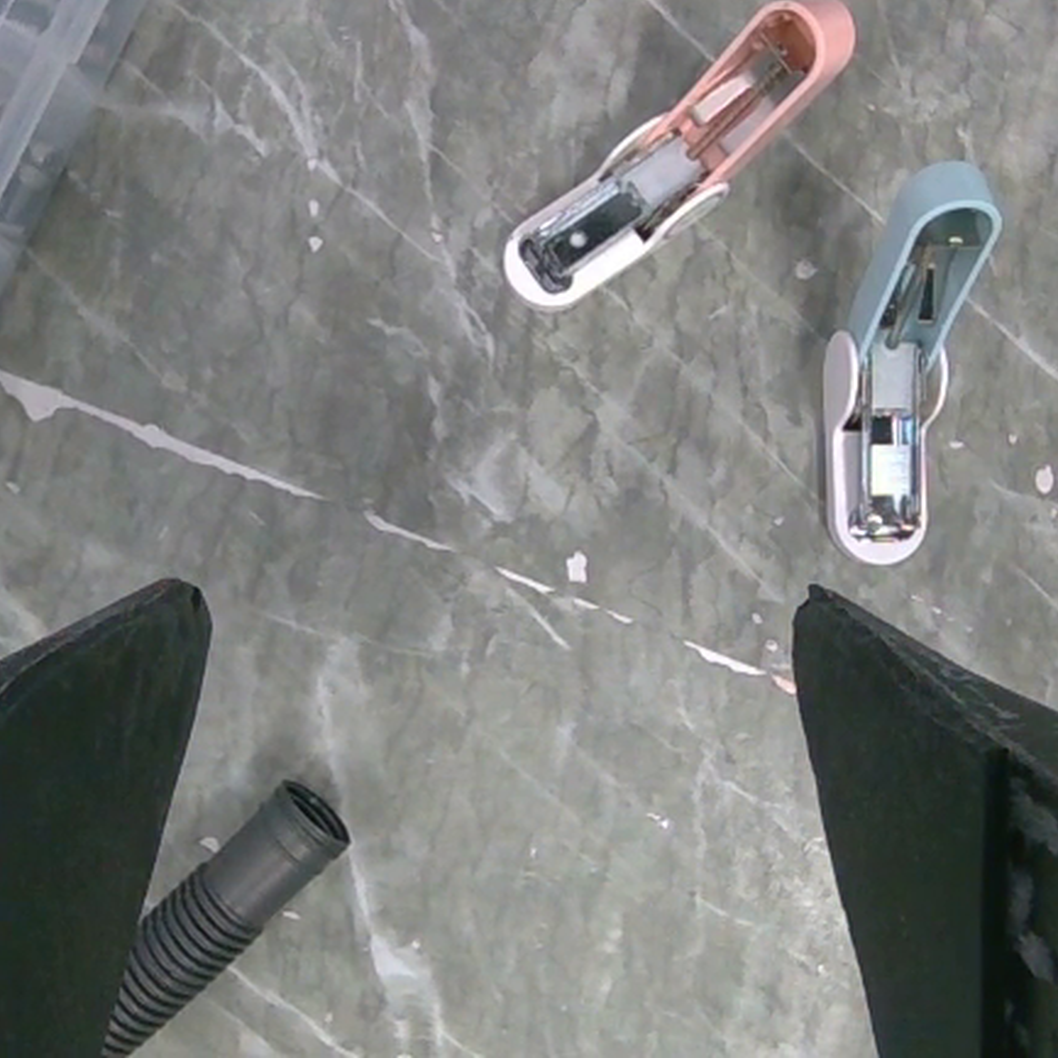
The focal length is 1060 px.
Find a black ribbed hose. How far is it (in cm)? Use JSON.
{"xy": [206, 922], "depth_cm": 26.9}
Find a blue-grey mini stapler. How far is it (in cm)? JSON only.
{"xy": [932, 252], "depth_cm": 25.9}
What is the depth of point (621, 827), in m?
0.300
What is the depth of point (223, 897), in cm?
27.0
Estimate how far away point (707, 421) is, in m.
0.311
